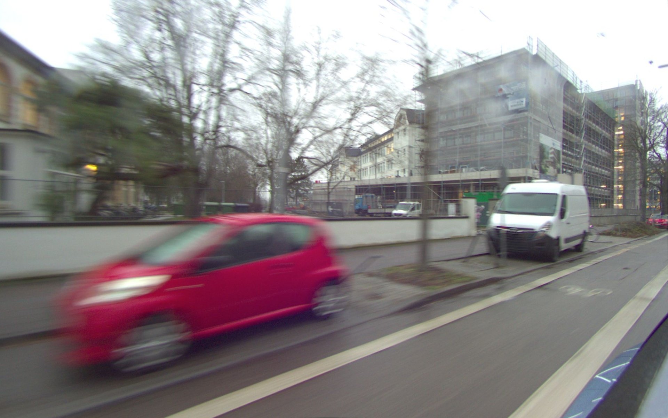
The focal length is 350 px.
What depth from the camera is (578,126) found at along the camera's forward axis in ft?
178

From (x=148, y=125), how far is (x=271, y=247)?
10829 millimetres

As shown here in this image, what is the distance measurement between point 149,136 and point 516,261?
12871 mm

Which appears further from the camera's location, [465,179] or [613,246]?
[465,179]

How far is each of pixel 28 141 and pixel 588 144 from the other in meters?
78.0

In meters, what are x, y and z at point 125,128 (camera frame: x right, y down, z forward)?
(-6.46, -2.35, 10.95)

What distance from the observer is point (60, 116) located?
32.7ft

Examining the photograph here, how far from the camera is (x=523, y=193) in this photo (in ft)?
38.4

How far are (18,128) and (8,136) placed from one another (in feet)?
10.6

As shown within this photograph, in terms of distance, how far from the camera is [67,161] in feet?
41.6

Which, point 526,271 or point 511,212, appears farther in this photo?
point 511,212

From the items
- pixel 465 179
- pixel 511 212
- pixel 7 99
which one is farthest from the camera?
pixel 465 179

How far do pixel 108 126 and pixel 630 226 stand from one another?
31.2m

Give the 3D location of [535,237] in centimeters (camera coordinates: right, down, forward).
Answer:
(613, 92, 1028)

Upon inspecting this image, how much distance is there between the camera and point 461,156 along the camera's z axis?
48.5m

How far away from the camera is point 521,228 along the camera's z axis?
34.5 feet

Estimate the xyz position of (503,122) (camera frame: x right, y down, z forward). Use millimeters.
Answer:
(22286, -10176, 44122)

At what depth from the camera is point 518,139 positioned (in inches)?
1695

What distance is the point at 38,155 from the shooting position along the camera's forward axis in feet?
44.8

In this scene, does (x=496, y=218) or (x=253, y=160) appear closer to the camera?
(x=496, y=218)

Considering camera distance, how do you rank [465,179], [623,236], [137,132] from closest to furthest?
[137,132] → [623,236] → [465,179]

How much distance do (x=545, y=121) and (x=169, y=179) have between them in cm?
4840

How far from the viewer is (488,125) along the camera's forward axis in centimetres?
4569
